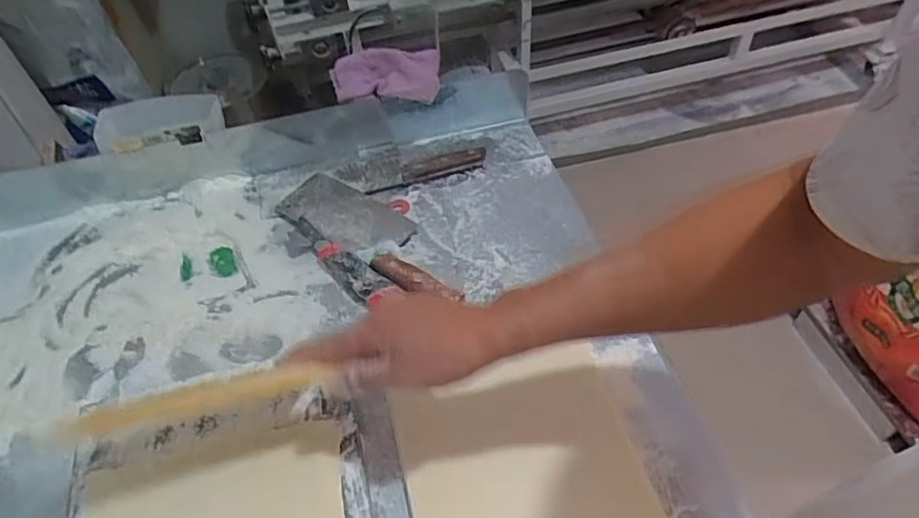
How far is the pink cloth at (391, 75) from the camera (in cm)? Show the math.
Opposite edges: (329, 74), (439, 74)
Physical span: about 15.1 cm
Span in the image = 439 - 329 = 110 px
Focal length: about 600 px
Depth = focal length * physical span / span in the image = 600 * 15.1 / 110 = 82.4 cm
